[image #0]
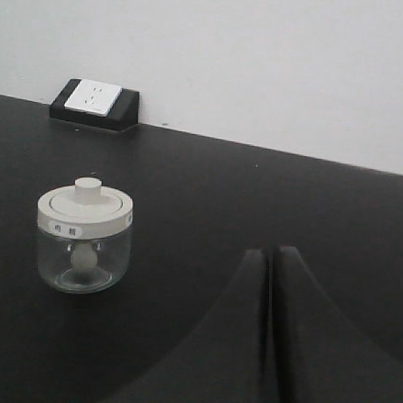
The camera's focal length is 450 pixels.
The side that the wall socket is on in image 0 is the left.
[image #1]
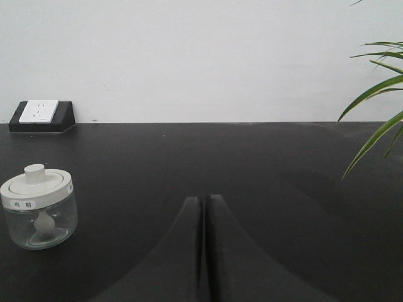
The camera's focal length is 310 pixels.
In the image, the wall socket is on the left.
